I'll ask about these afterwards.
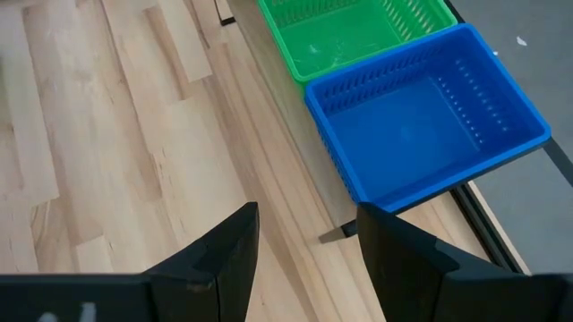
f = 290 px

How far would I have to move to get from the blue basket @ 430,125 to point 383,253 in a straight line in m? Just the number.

0.230

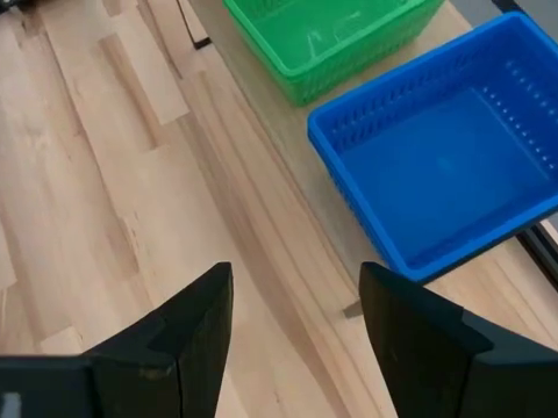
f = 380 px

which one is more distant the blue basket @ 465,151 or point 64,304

point 64,304

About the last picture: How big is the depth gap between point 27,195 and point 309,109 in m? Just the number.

0.156

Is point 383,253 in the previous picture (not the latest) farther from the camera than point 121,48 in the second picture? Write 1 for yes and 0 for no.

0

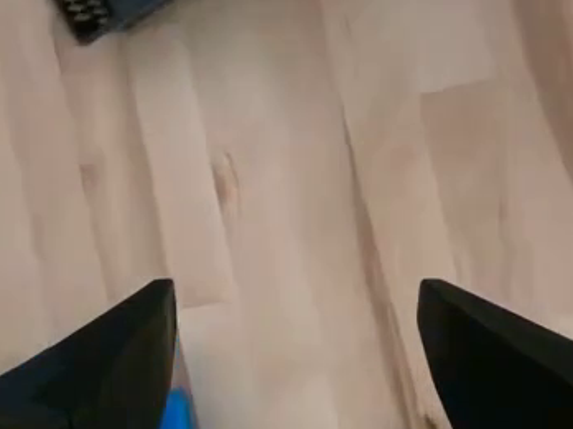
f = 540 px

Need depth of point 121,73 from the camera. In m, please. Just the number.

0.359

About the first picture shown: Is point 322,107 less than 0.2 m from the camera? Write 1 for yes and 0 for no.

0

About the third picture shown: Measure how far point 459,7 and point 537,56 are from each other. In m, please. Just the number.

0.056

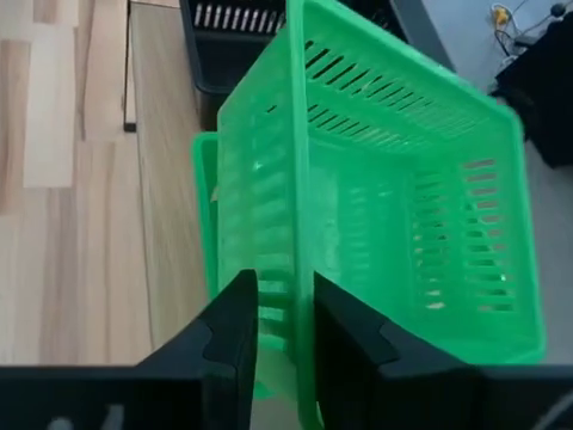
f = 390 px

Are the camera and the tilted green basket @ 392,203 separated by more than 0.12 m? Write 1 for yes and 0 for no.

1

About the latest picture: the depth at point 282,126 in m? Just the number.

0.109

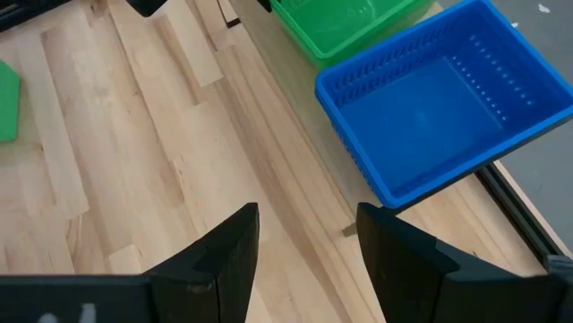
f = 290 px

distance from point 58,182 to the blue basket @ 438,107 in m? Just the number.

0.543

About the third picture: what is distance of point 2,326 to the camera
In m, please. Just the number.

0.377

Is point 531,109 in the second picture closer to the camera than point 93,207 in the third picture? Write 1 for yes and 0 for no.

1

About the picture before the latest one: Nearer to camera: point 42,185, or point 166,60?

point 166,60

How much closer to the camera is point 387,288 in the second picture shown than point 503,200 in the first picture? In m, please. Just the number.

0.363

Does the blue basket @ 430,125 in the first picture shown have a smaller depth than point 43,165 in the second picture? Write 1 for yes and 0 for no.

1

